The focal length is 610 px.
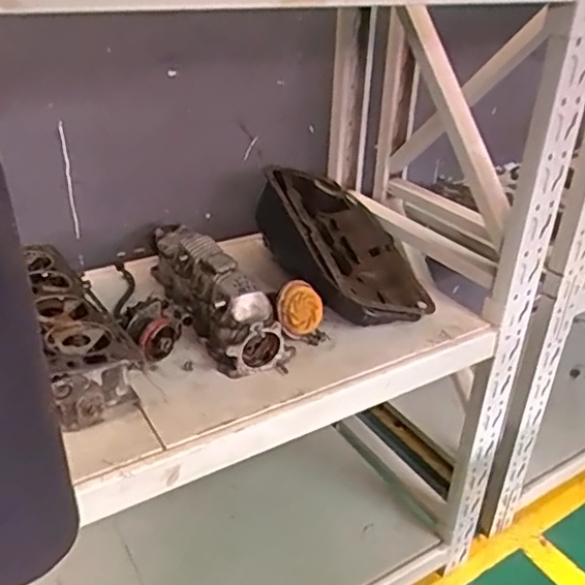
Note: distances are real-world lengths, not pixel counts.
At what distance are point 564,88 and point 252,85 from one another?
27.75 inches

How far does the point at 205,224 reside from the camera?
153.2 cm

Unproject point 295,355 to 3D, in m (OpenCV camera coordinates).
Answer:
(0.004, 0.108, 1.060)

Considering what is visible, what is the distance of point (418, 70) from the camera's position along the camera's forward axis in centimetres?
148.4

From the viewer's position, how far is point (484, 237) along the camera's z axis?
140.6 cm

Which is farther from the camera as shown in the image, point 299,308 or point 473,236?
point 473,236

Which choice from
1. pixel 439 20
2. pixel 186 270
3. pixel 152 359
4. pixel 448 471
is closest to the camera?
pixel 152 359

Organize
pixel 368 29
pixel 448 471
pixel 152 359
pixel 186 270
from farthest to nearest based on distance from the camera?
pixel 448 471 → pixel 368 29 → pixel 186 270 → pixel 152 359

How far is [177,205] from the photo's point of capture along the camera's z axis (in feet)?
4.848

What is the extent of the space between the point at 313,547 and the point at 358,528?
0.384 ft

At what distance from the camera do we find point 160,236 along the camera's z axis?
132.8 centimetres

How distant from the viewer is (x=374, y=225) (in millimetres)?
1487

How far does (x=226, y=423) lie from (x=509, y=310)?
1.958 ft

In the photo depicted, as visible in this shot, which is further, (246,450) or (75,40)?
(75,40)

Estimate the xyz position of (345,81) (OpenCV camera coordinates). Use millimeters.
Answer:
(143, -567, 1643)

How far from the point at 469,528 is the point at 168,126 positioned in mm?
1189

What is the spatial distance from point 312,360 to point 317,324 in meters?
0.076

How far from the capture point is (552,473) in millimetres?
1725

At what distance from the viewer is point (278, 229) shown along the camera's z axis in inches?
52.04

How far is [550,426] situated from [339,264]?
3.306ft

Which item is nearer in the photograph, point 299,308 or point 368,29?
point 299,308

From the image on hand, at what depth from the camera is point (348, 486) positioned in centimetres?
161.4

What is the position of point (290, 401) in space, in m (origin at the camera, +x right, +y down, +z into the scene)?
(-0.002, 0.173, 0.971)
